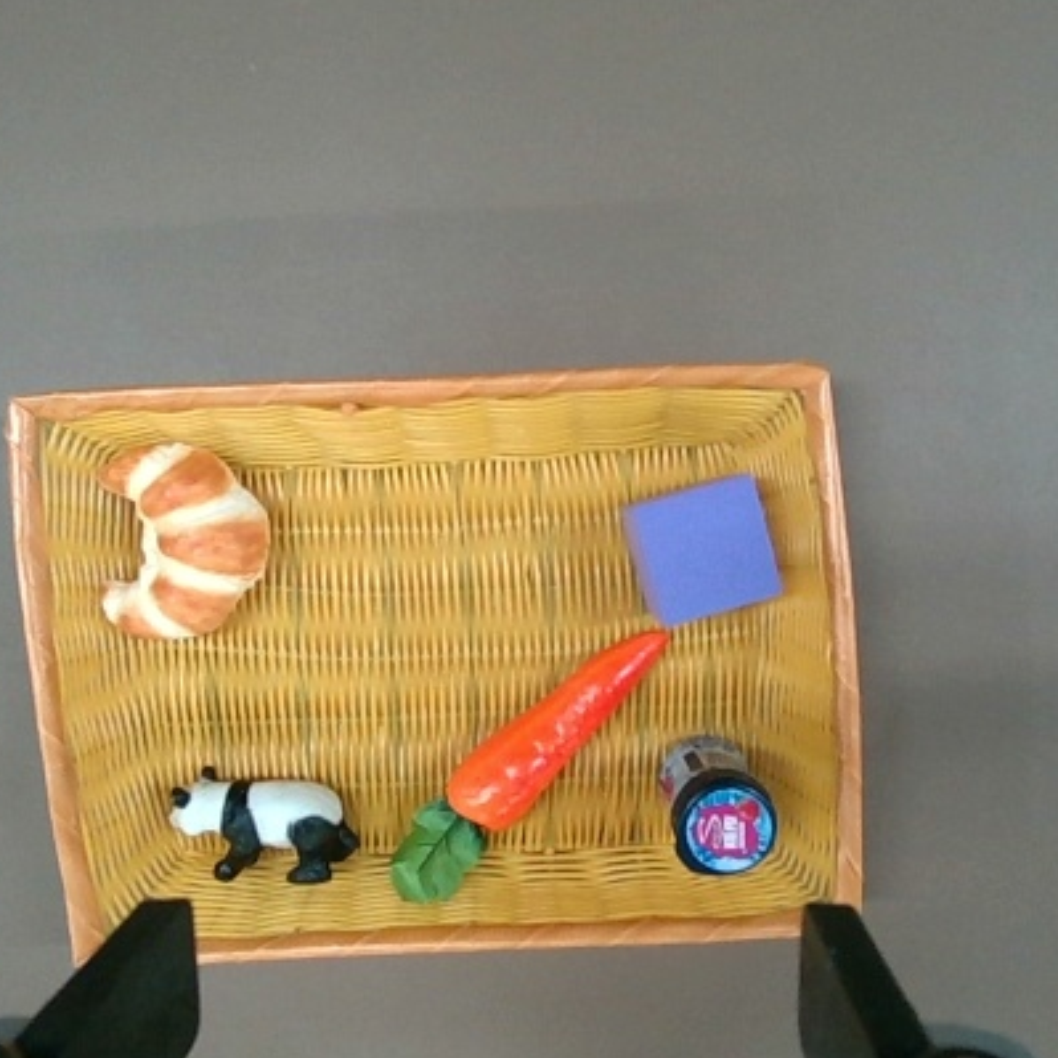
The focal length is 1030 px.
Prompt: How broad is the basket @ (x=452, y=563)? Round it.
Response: About 28 centimeters.

